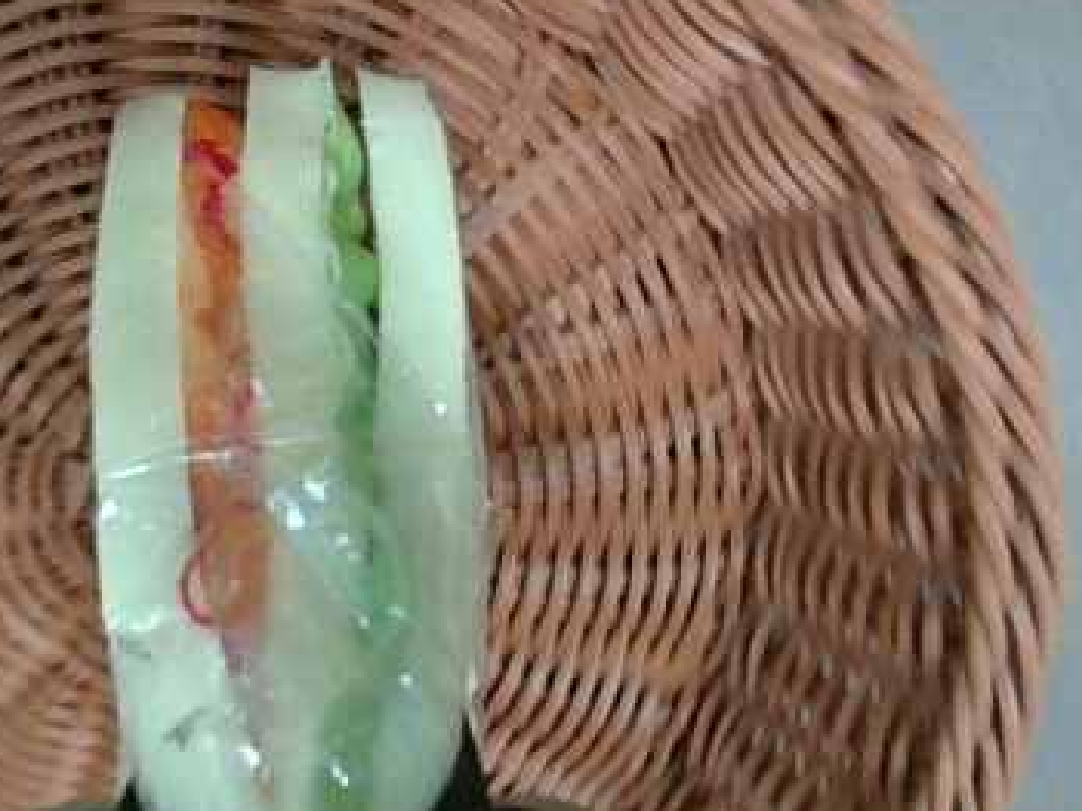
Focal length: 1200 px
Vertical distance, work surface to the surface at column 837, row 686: 1.2 inches
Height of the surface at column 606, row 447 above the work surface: 0.6 inches
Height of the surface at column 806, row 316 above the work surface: 1.0 inches
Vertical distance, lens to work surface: 8.6 inches
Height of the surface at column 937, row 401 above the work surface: 1.8 inches
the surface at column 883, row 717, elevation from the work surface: 1.6 inches
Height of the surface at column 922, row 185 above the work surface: 1.9 inches
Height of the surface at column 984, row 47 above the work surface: 0.0 inches
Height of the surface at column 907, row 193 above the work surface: 2.1 inches
